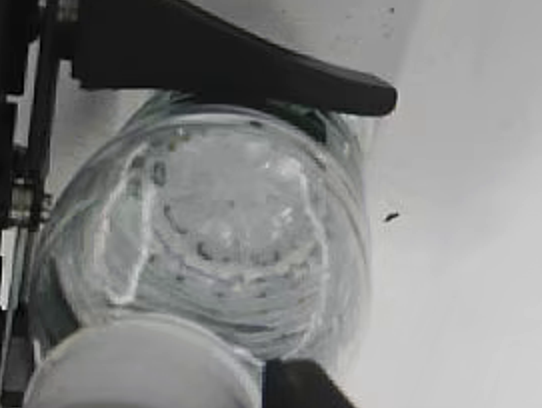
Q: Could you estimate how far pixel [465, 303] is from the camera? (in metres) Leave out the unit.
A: 0.279
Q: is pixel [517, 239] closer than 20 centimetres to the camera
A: No
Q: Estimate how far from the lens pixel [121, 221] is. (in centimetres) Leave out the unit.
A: 17.1
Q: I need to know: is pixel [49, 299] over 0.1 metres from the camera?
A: Yes
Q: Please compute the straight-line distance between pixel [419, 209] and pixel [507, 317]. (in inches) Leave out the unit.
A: 1.5
